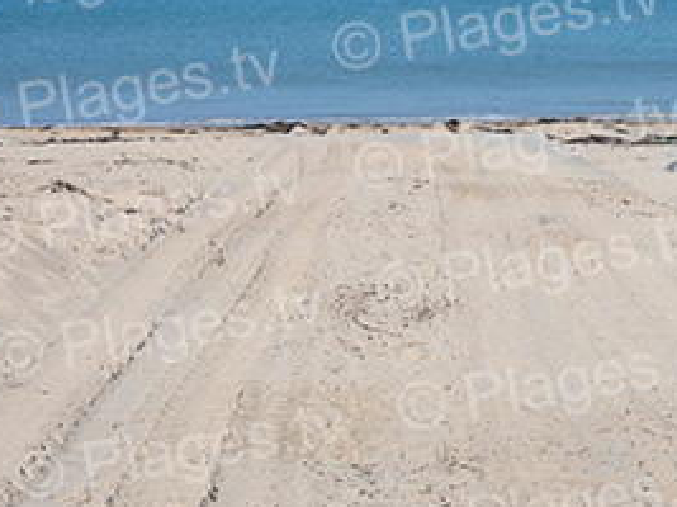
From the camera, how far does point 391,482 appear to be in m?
6.34

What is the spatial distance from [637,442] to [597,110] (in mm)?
19292

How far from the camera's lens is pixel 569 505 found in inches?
234

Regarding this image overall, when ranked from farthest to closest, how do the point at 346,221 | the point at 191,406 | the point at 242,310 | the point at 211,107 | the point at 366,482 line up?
the point at 211,107 → the point at 346,221 → the point at 242,310 → the point at 191,406 → the point at 366,482

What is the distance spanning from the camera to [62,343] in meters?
8.84

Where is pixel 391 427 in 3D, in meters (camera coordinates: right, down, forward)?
(0.34, 1.09, 7.14)

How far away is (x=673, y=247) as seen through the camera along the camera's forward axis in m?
10.7

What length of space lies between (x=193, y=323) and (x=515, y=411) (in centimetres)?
303

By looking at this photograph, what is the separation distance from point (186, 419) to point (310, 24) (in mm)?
35737

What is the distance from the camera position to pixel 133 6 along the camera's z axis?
4872cm

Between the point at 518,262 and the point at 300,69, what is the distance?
2192 cm

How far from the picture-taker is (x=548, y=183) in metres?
14.0

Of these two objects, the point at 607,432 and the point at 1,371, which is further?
the point at 1,371

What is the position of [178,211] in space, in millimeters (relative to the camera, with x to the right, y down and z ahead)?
(-1768, -472, 12973)

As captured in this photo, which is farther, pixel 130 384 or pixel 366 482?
pixel 130 384

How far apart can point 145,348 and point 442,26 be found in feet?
107

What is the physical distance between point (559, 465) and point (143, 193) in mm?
8347

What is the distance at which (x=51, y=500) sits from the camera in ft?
20.6

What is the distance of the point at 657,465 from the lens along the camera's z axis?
6.32 m

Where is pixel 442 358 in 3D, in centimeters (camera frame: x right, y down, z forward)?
(77, 77, 828)

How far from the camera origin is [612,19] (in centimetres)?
4164

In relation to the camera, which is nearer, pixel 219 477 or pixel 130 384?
pixel 219 477

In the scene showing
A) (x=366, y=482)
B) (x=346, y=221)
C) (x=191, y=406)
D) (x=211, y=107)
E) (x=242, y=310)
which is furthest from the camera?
(x=211, y=107)
